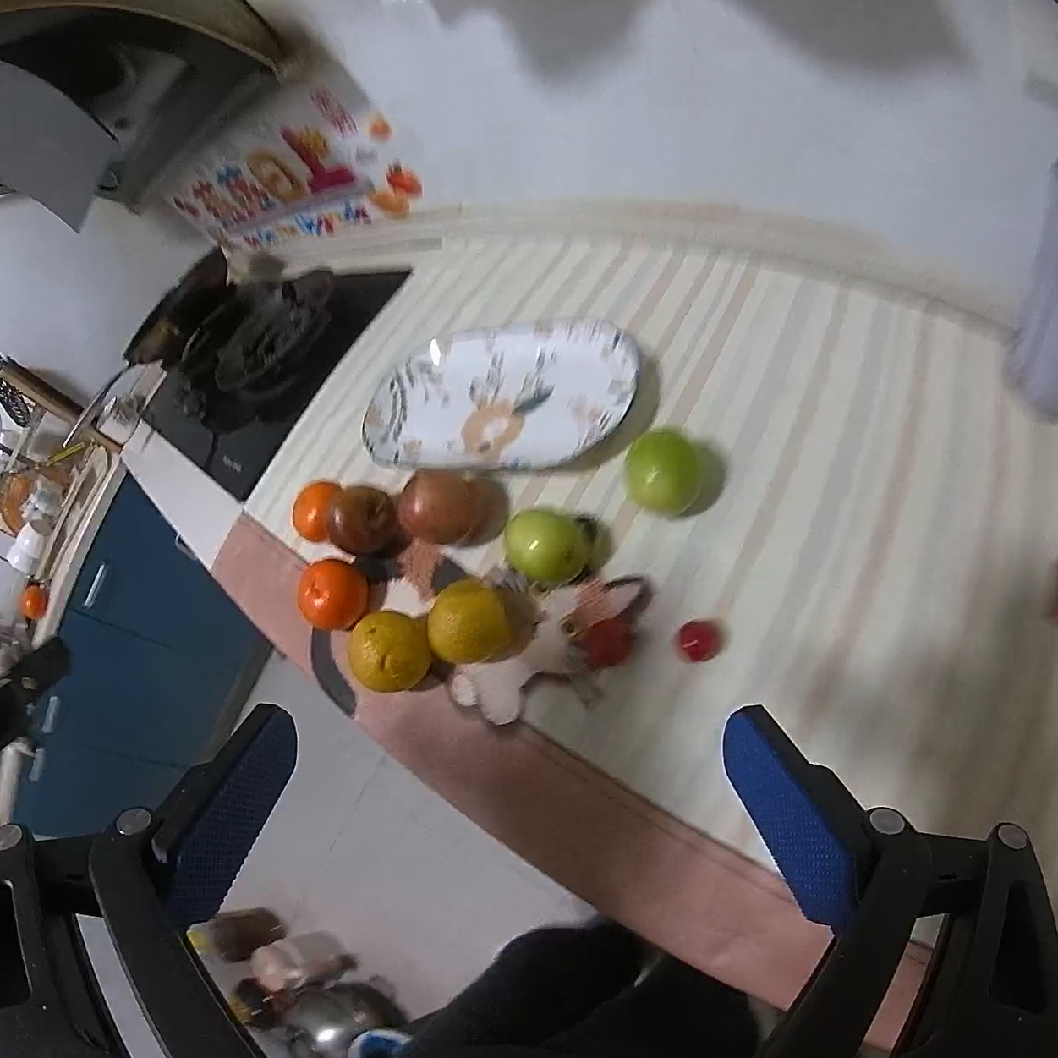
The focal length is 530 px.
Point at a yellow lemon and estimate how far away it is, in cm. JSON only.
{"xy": [386, 648], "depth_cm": 36.5}
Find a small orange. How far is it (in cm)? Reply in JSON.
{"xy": [335, 594], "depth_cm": 42.4}
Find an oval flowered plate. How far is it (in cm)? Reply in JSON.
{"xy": [528, 396], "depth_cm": 46.4}
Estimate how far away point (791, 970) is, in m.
0.214
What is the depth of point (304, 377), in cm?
66.7
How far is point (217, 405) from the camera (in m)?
0.776
